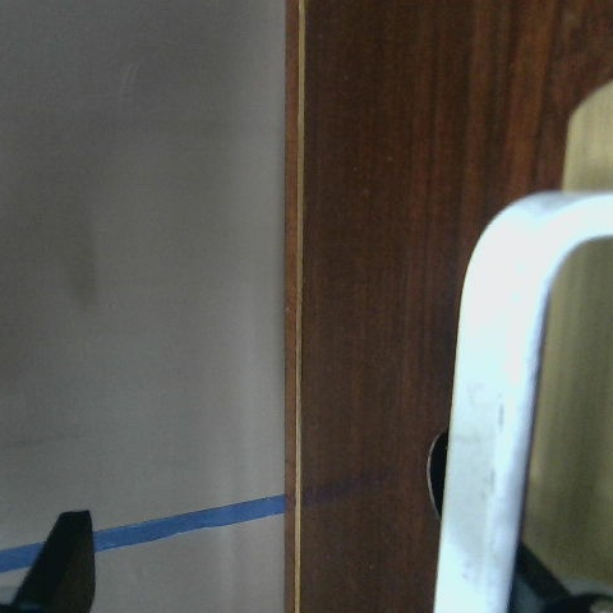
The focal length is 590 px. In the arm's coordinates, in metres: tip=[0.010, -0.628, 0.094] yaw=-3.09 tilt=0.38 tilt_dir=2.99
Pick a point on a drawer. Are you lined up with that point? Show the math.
Drawer: at (372, 256)
Where the gripper would land: (167, 404)
Gap right in the image: about 0.056 m
Gap up in the image: about 0.066 m
Image right, in the arm's axes = (cos(yaw), sin(yaw)) = (cos(-3.09), sin(-3.09)) = (-0.999, -0.052)
Image up, in the arm's axes = (-sin(yaw), cos(yaw)) = (0.052, -0.999)
Move = gap right * image right + gap up * image up = 0.056 * (-0.999, -0.052) + 0.066 * (0.052, -0.999) = (-0.053, -0.069) m
New position = tip + move = (0.010, -0.628) + (-0.053, -0.069) = (-0.043, -0.697) m
Length of the move = sqrt((-0.053)^2 + (-0.069)^2) = 0.087 m
Lined up (within 0.02 m)? 0.087 >= 0.02, so no
